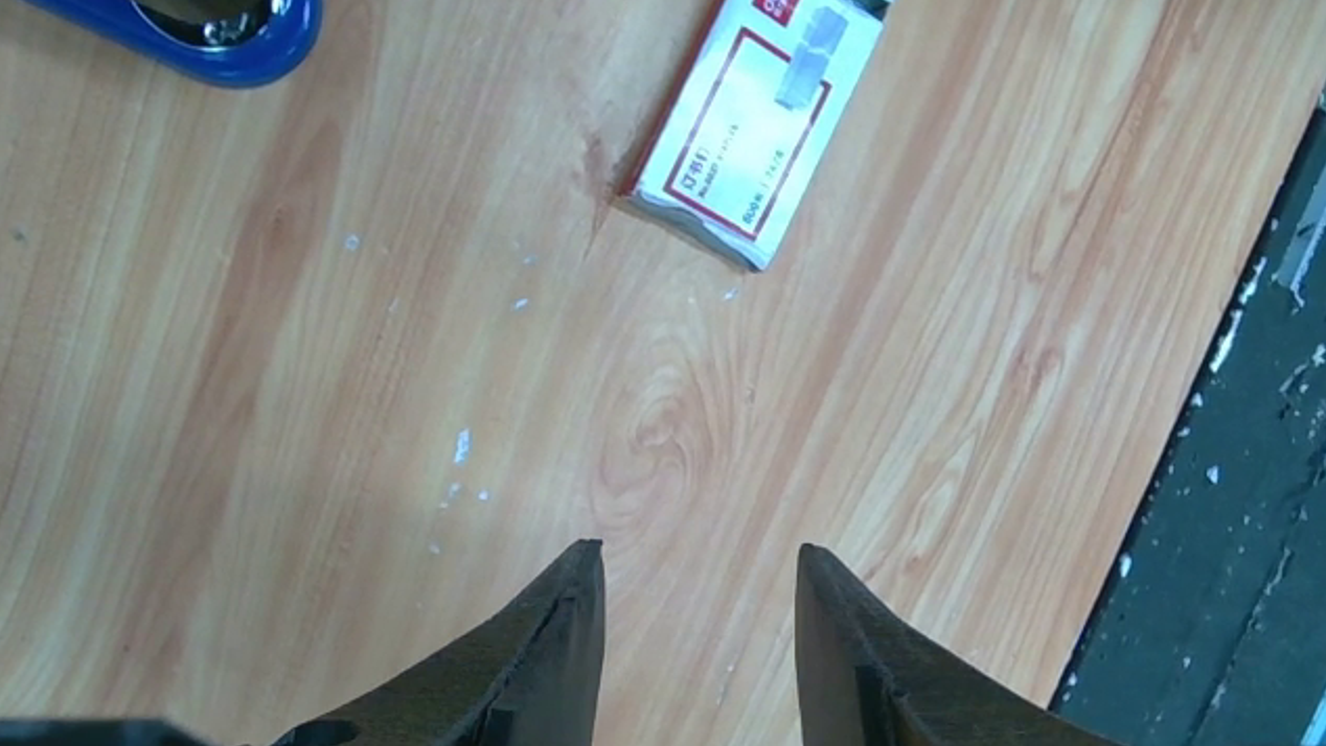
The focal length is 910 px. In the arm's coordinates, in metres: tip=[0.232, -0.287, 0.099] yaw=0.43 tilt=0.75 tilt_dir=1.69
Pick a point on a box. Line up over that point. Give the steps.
Box: at (747, 124)
Spot straight below the gripper: (601, 460)
Error right in the picture ≈ 0.033 m
Error up in the picture ≈ 0.083 m
Picture right, in the arm's axes = (cos(yaw), sin(yaw)) = (cos(0.43), sin(0.43)) = (0.909, 0.417)
Picture up, in the arm's axes = (-sin(yaw), cos(yaw)) = (-0.417, 0.909)
Move = error right * picture right + error up * picture up = 0.033 * (0.909, 0.417) + 0.083 * (-0.417, 0.909) = (-0.005, 0.089) m
Goal = tip + move = (0.232, -0.287) + (-0.005, 0.089) = (0.227, -0.198) m
Distance to move = sqrt((-0.005)^2 + 0.089^2) = 0.089 m
Lined up before the move (within 0.02 m)? 0.089 >= 0.02, so no
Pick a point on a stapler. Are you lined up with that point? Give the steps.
Stapler: at (212, 9)
Spot straight below the gripper: (601, 460)
Error right in the picture ≈ -0.076 m
Error up in the picture ≈ 0.090 m
Picture right, in the arm's axes = (cos(yaw), sin(yaw)) = (cos(0.43), sin(0.43)) = (0.909, 0.417)
Picture up, in the arm's axes = (-sin(yaw), cos(yaw)) = (-0.417, 0.909)
Move = error right * picture right + error up * picture up = -0.076 * (0.909, 0.417) + 0.090 * (-0.417, 0.909) = (-0.107, 0.050) m
Goal = tip + move = (0.232, -0.287) + (-0.107, 0.050) = (0.125, -0.237) m
Distance to move = sqrt((-0.107)^2 + 0.050^2) = 0.118 m
Lined up (within 0.02 m)? 0.118 >= 0.02, so no
